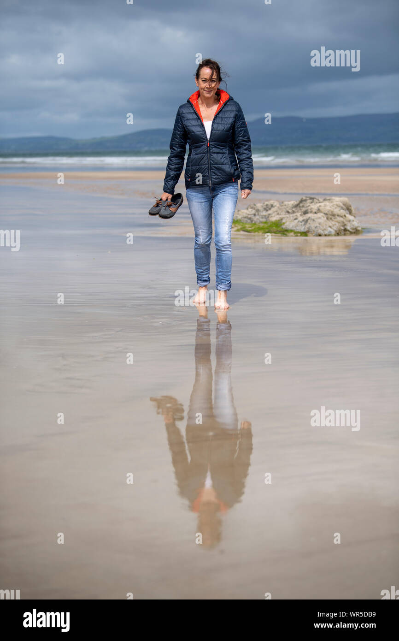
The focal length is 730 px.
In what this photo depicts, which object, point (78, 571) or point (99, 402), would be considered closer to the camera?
point (78, 571)

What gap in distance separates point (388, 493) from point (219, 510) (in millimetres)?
648

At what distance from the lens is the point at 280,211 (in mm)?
12539

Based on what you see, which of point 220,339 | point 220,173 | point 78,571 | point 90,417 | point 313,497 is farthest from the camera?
point 220,173

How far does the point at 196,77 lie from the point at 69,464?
12.5ft

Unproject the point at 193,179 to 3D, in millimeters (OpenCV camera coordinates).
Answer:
(-48, -1189, 6168)

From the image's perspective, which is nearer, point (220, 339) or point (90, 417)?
point (90, 417)

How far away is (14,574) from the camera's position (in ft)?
7.43

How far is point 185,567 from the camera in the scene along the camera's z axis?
2268 mm

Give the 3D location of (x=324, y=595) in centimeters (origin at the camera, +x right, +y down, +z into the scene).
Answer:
(37, 81, 217)

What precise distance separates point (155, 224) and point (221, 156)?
6.98 m

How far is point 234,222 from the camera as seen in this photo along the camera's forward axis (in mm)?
12555

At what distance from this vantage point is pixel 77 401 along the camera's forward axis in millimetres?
3689

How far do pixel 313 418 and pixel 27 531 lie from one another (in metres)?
1.51

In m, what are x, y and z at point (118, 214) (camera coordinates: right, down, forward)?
(-1.63, -2.13, 14.78)

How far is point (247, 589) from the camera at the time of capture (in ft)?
7.15

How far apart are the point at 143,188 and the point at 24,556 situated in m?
22.3

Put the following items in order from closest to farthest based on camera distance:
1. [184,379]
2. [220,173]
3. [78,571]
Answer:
1. [78,571]
2. [184,379]
3. [220,173]

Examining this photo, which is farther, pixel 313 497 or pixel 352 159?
pixel 352 159

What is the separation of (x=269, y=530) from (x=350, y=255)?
6995 mm

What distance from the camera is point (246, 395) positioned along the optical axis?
12.6 ft

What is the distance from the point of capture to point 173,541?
2.40 metres

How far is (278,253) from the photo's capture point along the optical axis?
9.34 m
